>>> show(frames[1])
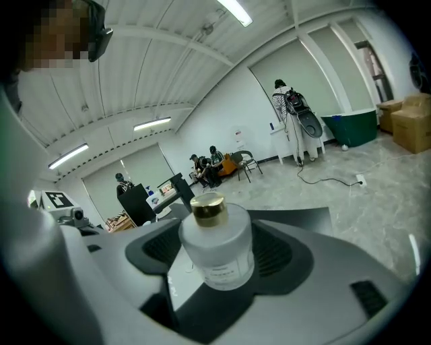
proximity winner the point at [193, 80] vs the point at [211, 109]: the point at [193, 80]
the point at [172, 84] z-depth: 6.1 ft
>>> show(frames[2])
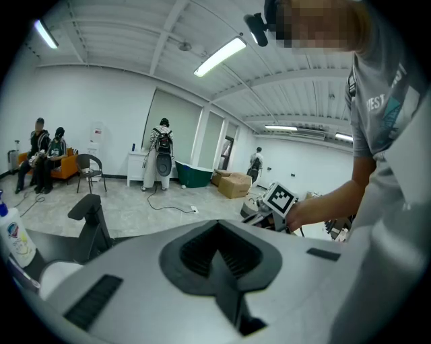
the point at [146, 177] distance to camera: 6.1 ft
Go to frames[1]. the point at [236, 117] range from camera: 8.5 ft
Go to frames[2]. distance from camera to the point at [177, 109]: 8.3 ft
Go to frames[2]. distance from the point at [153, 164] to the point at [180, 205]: 3.3 ft
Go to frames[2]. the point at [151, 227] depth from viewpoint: 3.6 ft
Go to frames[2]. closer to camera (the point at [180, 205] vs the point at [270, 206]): the point at [270, 206]
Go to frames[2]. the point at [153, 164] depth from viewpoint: 6.2 ft
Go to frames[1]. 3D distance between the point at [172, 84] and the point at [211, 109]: 4.5 ft
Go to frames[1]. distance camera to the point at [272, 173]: 6.2 ft
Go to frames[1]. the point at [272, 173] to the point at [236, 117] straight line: 5.9 ft
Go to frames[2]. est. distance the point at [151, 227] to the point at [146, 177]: 3.8 ft
